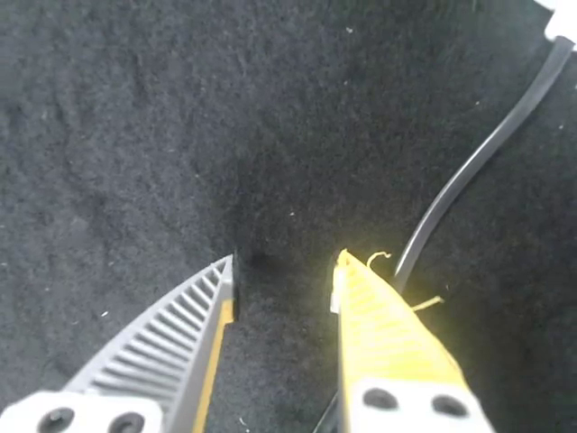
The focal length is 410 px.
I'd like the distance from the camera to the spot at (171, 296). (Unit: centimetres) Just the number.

10.4

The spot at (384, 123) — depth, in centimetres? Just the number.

12.1

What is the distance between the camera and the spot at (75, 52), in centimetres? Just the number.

11.7

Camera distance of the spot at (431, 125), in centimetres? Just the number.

12.1

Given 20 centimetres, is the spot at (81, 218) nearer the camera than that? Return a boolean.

True

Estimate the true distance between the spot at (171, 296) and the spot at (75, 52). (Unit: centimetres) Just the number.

7.4

